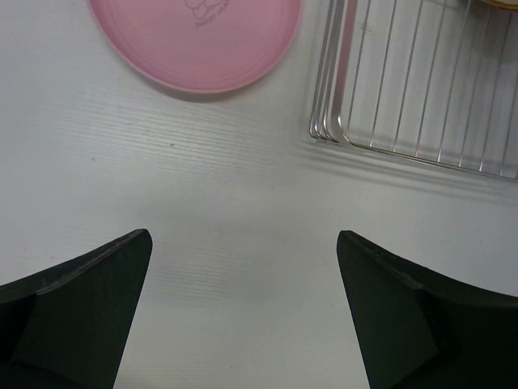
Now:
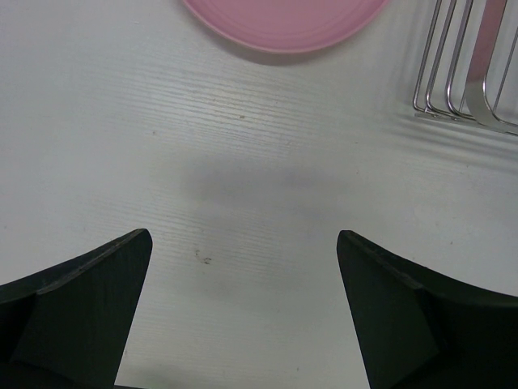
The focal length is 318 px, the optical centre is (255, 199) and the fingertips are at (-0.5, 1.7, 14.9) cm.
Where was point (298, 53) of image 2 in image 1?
[217, 92]
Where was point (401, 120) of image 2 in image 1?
[306, 145]
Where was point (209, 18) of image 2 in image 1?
[139, 63]
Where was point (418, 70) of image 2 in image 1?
[312, 106]
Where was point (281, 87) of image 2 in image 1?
[204, 119]
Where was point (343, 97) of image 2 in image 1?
[257, 127]
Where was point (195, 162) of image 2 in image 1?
[131, 184]
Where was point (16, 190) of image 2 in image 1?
out of view
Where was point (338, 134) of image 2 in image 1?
[255, 157]
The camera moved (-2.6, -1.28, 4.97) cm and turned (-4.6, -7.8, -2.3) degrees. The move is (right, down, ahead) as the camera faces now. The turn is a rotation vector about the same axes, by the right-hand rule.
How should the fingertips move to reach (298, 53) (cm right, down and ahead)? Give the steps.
In image 1: (217, 92)
Lens distortion: small
Without the rotation = (217, 92) rotated by (4.6, 7.8, 2.3) degrees = (265, 63)
Disparity in x = 265 − 298 = -33 px
Pixels from centre = 265 − 255 = 10 px
Depth = (focal length × move right − pixels from centre × move ahead) ÷ disparity = (318 × (-2.6) − 10 × 4.97) ÷ (-33) = (-826.8 − 49.7) ÷ (-33) = -876.5 ÷ (-33) = 26.6 cm
Right of the camera = (x − centre x) × depth ÷ focal length = (298 − 255) × 26.6 ÷ 318 = 3.6 cm
Down from the camera = (y − centre y) × depth ÷ focal length = (53 − 199) × 26.6 ÷ 318 = -12.2 cm
From the fingertips = (right, down, depth) − fingertips = (3.6, -12.2, 26.6) − (-0.5, 1.7, 14.9) = (4.1, -13.9, 11.7) cm
Would the fingertips close on that exact spot? no
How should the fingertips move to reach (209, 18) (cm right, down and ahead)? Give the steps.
In image 1: (139, 63)
Lens distortion: small
Without the rotation = (139, 63) rotated by (4.6, 7.8, 2.3) degrees = (189, 34)
Disparity in x = 189 − 209 = -20 px
Pixels from centre = 189 − 255 = -66 px
Depth = (focal length × move right − pixels from centre × move ahead) ÷ disparity = (318 × (-2.6) − (-66) × 4.97) ÷ (-20) = (-826.8 − (-328.02)) ÷ (-20) = -498.78 ÷ (-20) = 24.9 cm
Right of the camera ≈ -3.7 cm
Down from the camera ≈ -14.4 cm
From the fingertips = (right, down, depth) − fingertips = (-3.7, -14.4, 24.9) − (-0.5, 1.7, 14.9) = (-3.2, -16.1, 10.0) cm
Would the fingertips close on that exact spot? no
